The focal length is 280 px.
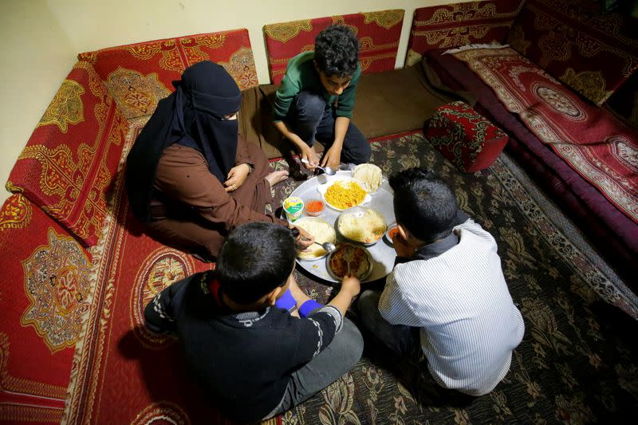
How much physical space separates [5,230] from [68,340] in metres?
0.59

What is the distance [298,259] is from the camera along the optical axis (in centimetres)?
166

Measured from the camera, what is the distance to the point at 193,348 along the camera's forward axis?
98 cm

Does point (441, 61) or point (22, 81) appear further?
point (441, 61)

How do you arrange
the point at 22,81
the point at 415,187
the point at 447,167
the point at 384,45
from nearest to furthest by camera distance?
the point at 415,187, the point at 22,81, the point at 447,167, the point at 384,45

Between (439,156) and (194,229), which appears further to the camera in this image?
(439,156)

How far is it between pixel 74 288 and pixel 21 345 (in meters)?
0.39

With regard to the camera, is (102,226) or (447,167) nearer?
(102,226)

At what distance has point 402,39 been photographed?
3.53 m

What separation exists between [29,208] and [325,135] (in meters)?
2.06

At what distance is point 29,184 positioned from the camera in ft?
4.42

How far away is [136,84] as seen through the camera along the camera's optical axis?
2.75 meters

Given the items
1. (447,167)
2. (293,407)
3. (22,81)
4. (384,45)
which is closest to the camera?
(293,407)

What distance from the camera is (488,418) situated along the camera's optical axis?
4.66ft

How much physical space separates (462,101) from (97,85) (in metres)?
3.40

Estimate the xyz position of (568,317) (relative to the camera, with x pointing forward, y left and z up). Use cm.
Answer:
(172, -156, -66)

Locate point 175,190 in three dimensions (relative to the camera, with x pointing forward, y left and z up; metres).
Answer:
(1.51, 0.79, 0.12)

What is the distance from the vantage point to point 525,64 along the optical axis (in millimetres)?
3318

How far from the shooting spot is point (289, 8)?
2.86m

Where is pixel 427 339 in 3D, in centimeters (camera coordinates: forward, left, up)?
(130, -51, -60)

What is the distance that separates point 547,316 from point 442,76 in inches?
114

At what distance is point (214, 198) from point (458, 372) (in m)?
1.48

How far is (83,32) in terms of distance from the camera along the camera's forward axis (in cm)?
244
